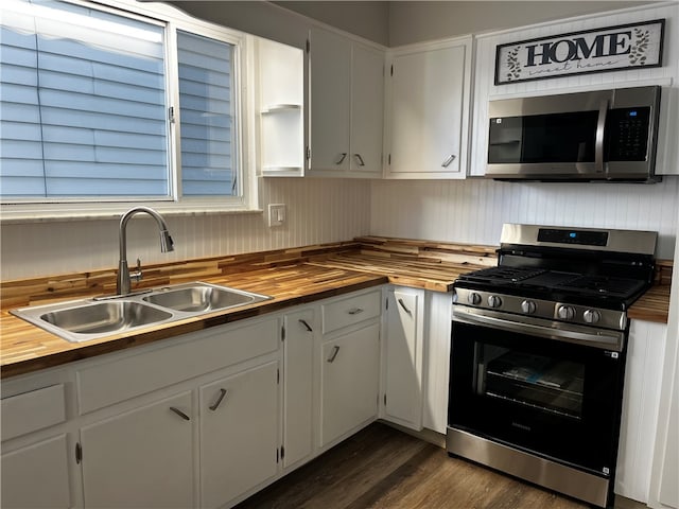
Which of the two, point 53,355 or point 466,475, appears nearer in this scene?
point 53,355

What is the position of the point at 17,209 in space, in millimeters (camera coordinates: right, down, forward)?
(-1176, -165, 1884)

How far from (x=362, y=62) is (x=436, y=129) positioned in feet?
1.80

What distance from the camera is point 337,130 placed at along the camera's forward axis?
8.85 ft

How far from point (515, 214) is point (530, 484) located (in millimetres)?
1347

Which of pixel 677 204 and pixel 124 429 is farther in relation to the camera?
pixel 677 204

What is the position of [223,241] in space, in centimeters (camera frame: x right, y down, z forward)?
(-57, -7, 254)

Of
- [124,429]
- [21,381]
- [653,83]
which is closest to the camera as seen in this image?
[21,381]

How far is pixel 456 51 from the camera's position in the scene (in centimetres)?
272

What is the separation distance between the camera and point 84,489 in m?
1.49

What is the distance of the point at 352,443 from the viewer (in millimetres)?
2641

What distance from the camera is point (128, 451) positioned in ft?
5.22

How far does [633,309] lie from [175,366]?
5.52ft

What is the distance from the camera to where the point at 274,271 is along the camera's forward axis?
8.74 ft

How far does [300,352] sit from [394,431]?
0.93 m

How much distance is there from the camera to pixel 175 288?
7.25 feet

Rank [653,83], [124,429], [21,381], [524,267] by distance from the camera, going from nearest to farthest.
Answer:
[21,381], [124,429], [653,83], [524,267]

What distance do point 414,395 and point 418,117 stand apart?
4.94ft

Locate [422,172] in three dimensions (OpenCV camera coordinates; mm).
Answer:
(468, -462, 2896)

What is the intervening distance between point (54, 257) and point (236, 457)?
1021 millimetres

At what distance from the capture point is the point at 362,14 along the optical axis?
2869 mm

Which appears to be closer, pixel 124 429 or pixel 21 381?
pixel 21 381

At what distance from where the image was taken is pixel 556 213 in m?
2.69
